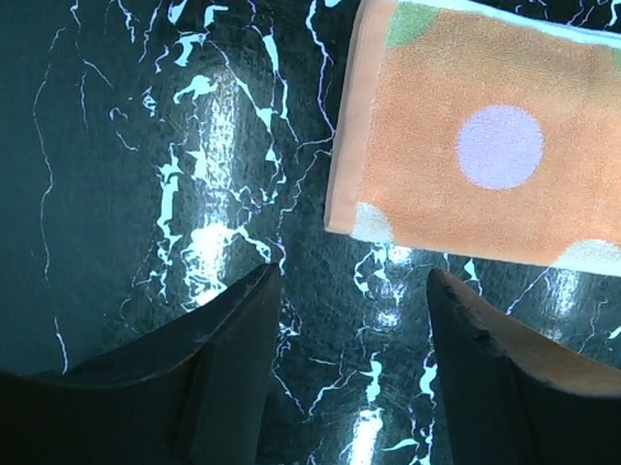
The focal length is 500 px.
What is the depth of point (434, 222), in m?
0.27
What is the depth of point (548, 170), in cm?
26.3
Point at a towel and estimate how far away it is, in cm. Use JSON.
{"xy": [501, 135], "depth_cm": 25.2}
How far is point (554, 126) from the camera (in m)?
0.26
